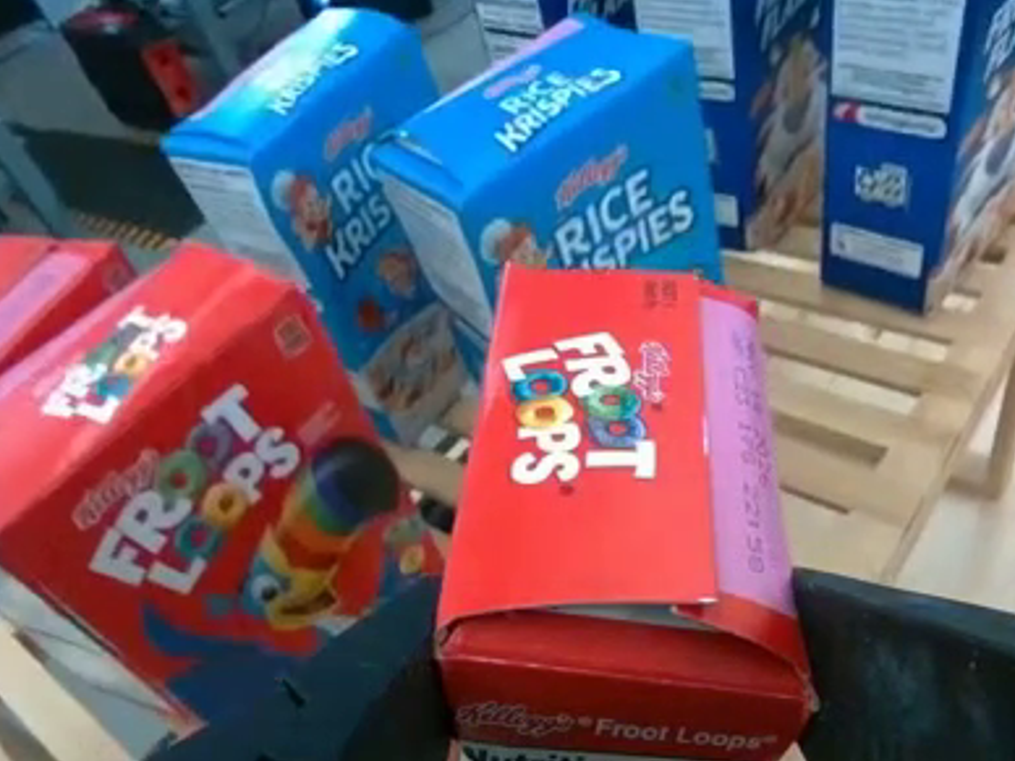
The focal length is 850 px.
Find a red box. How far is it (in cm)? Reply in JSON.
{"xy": [168, 472], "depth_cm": 16.3}
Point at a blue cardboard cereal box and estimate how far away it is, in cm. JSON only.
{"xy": [940, 50], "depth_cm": 22.7}
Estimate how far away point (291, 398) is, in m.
0.179
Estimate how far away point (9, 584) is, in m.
0.198
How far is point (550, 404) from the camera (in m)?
0.114
